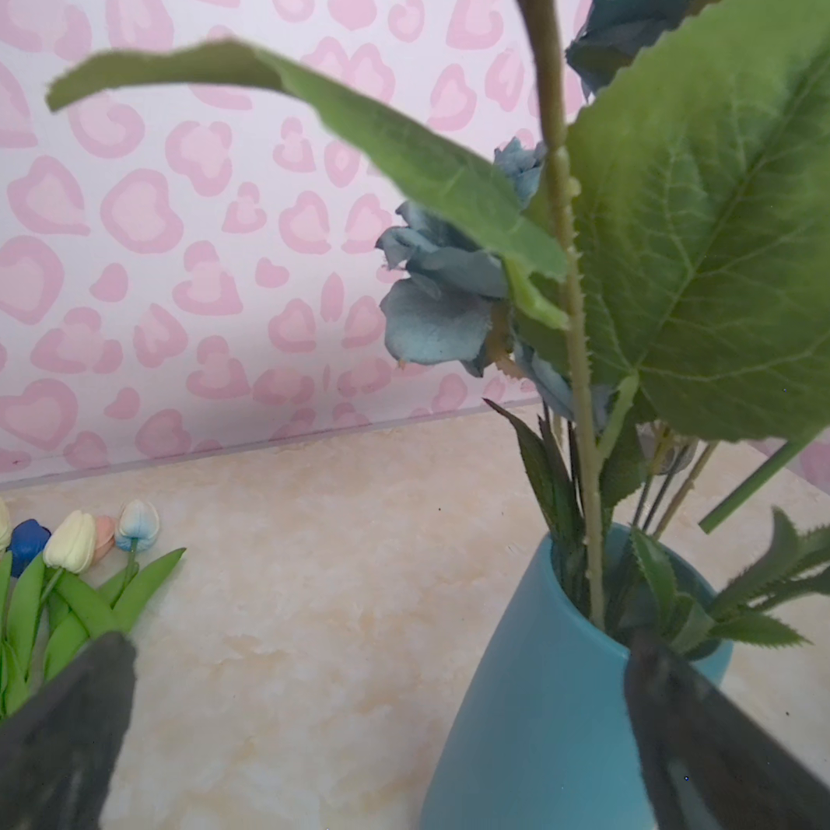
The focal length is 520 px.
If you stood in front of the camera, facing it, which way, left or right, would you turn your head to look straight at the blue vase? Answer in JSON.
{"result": "left"}

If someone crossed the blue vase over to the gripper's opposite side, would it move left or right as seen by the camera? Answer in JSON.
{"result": "left"}

